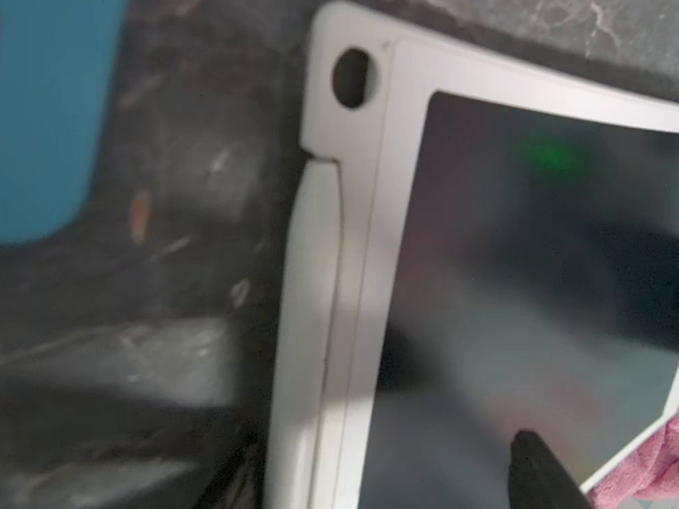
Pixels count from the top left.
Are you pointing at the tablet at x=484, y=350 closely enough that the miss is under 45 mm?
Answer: yes
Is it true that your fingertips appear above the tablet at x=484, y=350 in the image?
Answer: no
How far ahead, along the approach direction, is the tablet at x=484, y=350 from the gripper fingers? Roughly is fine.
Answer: 2 cm
